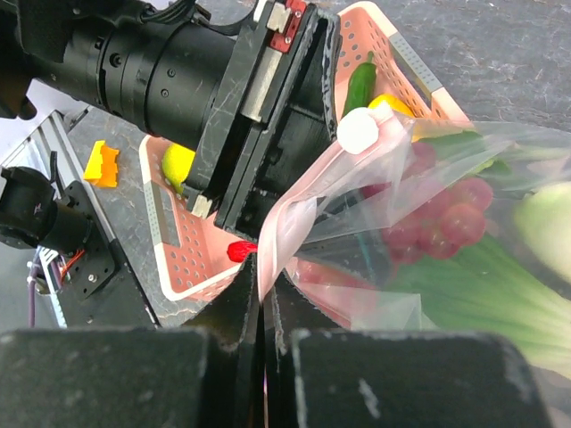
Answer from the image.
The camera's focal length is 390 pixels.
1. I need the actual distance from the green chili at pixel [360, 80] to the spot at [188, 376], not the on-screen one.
42.3 cm
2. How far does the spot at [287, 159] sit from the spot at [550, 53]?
35.3 cm
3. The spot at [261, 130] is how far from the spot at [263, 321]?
9.5 cm
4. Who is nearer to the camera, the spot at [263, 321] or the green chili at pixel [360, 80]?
The spot at [263, 321]
